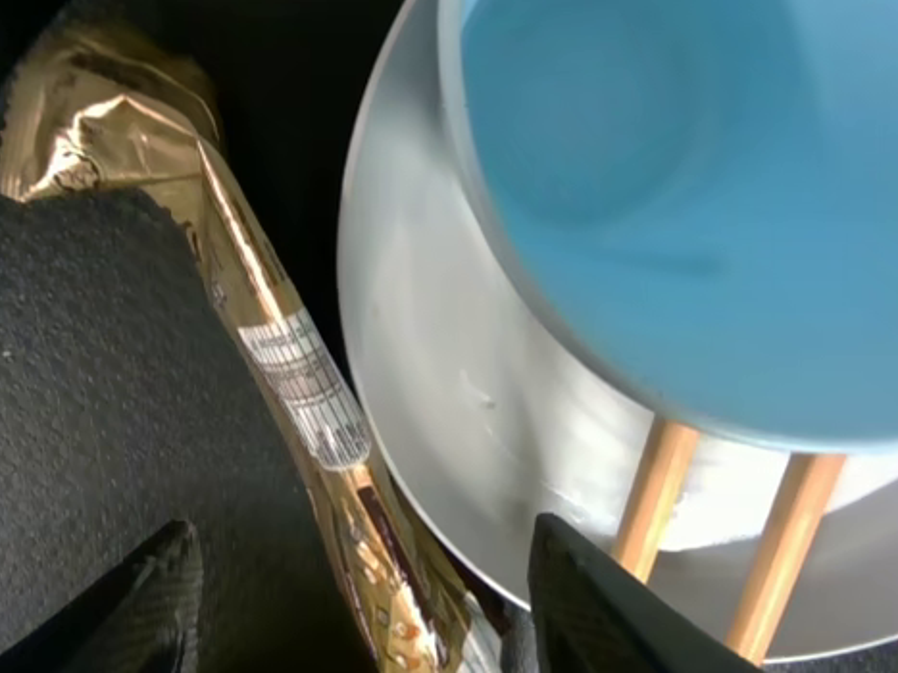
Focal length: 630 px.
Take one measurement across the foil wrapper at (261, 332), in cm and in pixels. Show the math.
True size ≈ 15.3 cm
Edges: (35, 48), (480, 608)
Apparent size = √((480 − 35)² + (608 − 48)²) = 715 px
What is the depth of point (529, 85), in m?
0.130
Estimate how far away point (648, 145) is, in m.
0.134
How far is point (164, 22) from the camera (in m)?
0.129
